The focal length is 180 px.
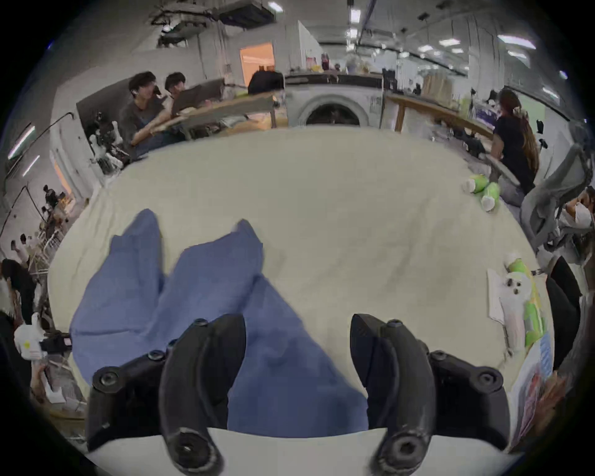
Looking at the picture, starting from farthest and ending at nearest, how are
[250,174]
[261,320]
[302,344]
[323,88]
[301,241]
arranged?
[323,88] > [250,174] > [301,241] > [261,320] > [302,344]

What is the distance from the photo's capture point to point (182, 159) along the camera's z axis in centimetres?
58.9

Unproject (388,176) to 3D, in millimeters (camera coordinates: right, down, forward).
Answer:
(210, -143, 359)

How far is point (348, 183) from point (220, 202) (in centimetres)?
26.3

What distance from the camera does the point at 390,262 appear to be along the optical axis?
0.699ft

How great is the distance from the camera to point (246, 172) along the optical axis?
41.4 centimetres

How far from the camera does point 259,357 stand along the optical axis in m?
0.143

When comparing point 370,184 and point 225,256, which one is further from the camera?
point 370,184

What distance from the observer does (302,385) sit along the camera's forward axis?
0.120 m

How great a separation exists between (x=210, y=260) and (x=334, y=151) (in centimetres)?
44.2

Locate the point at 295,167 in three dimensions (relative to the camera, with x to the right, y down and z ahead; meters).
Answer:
(-0.006, -0.173, 0.407)

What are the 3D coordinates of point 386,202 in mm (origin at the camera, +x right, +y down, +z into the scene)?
(165, -66, 295)

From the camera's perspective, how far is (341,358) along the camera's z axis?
0.146m

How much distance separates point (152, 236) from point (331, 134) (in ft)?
2.148

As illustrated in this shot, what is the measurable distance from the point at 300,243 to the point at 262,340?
0.450 feet

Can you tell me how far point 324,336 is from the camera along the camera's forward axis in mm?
163

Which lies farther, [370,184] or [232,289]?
[370,184]

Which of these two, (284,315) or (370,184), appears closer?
(284,315)

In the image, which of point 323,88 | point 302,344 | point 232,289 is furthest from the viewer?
point 323,88

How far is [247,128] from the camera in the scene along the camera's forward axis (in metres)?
1.252

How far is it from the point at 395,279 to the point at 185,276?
0.905 feet

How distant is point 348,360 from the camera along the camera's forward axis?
5.63 inches

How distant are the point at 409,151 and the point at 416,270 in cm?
49.7
